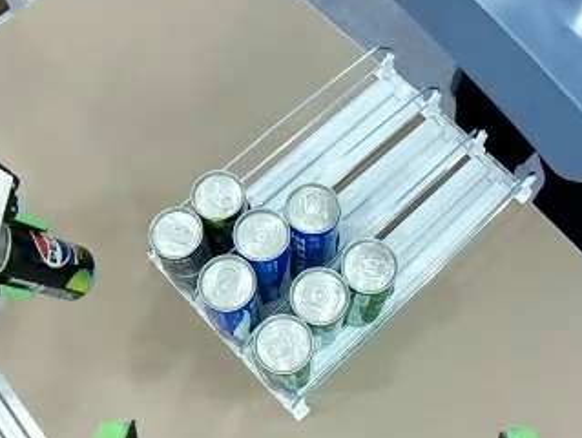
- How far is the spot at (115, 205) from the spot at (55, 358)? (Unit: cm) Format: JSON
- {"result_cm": 19.2}
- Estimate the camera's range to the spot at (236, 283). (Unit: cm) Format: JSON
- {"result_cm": 56.9}
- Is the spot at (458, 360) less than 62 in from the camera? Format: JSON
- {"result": true}
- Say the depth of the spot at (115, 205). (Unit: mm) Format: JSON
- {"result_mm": 759}
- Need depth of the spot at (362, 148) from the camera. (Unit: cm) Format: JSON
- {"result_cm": 77.2}
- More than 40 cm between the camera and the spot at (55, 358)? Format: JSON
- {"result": true}
